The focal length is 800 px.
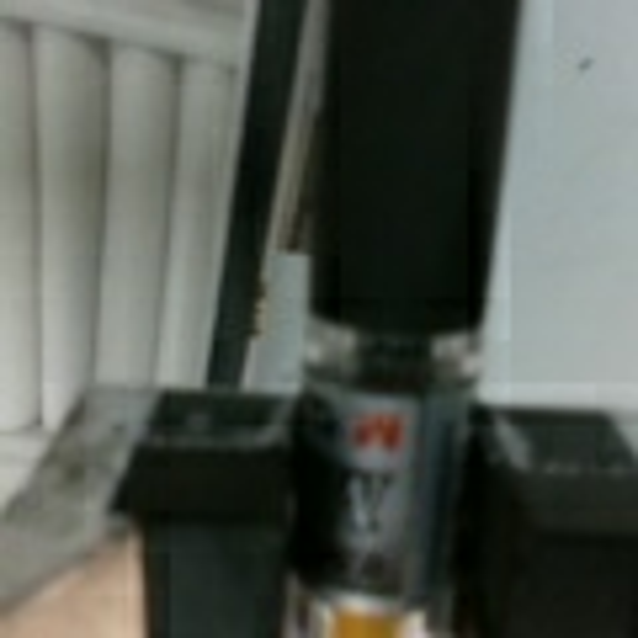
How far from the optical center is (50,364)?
0.151 meters

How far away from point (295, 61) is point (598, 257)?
15.4cm

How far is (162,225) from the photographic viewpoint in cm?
13.7

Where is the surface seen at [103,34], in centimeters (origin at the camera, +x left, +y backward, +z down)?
(3.6, -12.2, -4.6)

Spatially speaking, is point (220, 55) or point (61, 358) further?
point (61, 358)

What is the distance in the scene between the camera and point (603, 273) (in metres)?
0.244

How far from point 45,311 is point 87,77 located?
4.3 centimetres

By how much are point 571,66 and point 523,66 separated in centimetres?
1.2

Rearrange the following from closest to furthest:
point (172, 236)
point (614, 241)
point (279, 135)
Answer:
point (279, 135) < point (172, 236) < point (614, 241)

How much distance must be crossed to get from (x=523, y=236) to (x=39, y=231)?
5.73 inches

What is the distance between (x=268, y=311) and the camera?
25.2 centimetres

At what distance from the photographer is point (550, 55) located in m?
0.213

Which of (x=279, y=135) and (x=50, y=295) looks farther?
(x=50, y=295)

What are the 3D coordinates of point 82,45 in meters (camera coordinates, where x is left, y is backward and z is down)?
(0.039, -0.122, -0.045)

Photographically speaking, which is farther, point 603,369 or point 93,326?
point 603,369

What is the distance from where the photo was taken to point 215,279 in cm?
12.8

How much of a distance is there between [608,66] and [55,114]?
0.148 metres

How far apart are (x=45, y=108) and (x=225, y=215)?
0.033m

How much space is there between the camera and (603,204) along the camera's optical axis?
0.764 ft

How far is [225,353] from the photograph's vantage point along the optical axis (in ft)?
0.426

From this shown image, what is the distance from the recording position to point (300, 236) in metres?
0.197

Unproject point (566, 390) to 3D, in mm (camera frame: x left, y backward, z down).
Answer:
(-73, -265, 15)

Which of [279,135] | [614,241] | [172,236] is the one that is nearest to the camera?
[279,135]
